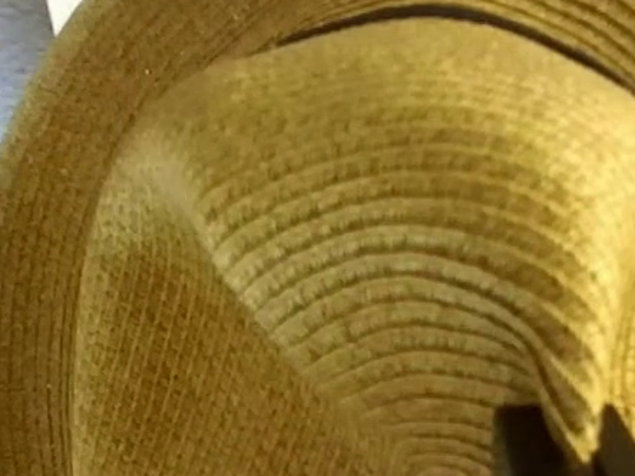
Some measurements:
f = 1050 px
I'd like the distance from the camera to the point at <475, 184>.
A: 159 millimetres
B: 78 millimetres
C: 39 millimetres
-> A
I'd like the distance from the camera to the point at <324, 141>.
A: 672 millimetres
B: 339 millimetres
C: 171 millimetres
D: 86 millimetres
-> C
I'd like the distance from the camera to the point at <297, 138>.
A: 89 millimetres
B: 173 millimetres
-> B
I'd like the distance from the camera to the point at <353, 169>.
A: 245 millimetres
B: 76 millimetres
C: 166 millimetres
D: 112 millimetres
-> C
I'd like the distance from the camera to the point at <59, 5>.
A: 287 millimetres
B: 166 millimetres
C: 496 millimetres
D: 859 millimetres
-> C
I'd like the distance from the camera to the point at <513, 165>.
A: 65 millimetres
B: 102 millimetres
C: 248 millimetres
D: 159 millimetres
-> D
